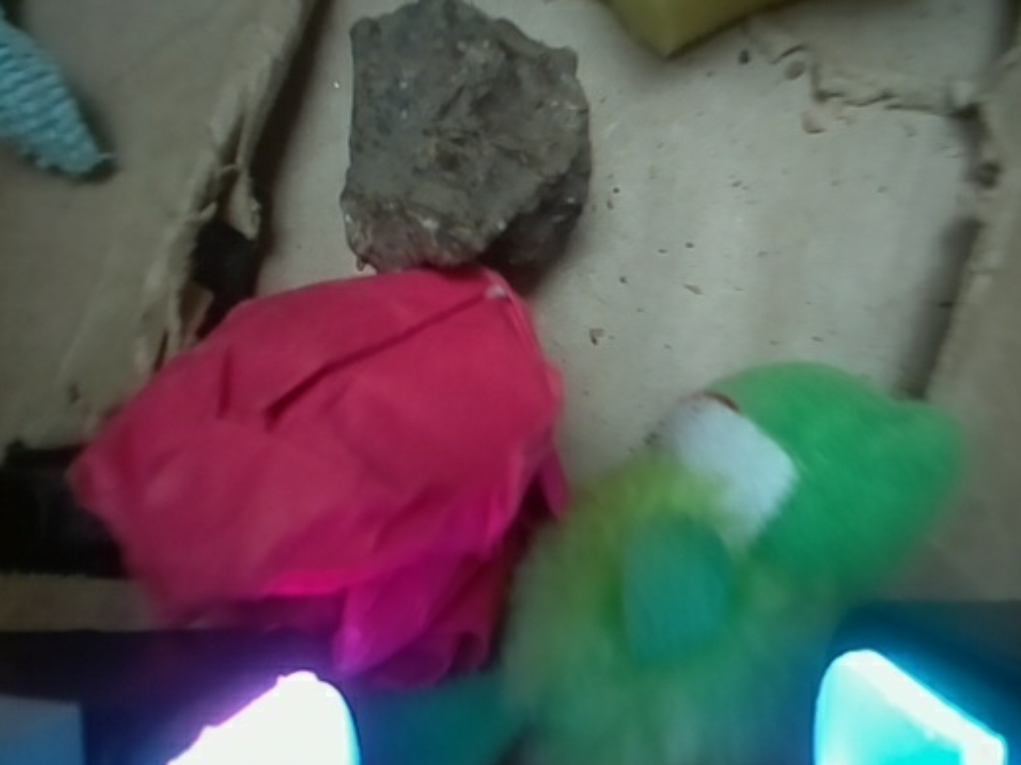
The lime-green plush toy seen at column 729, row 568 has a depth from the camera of 3in.
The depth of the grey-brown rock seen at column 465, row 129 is 3in.
